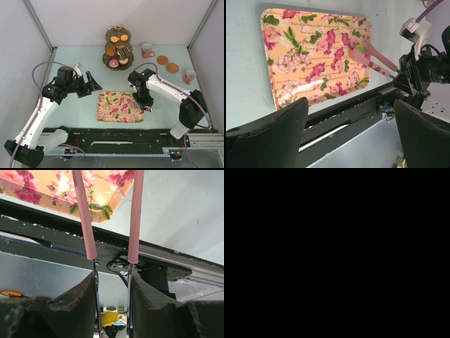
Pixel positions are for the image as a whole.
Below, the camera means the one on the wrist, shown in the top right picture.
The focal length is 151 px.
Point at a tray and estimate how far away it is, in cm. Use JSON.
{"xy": [293, 52], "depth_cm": 32.3}
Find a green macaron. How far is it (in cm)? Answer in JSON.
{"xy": [360, 49], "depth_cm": 43.7}
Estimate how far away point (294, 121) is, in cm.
11.2
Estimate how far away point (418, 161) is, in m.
0.096
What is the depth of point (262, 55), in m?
0.287
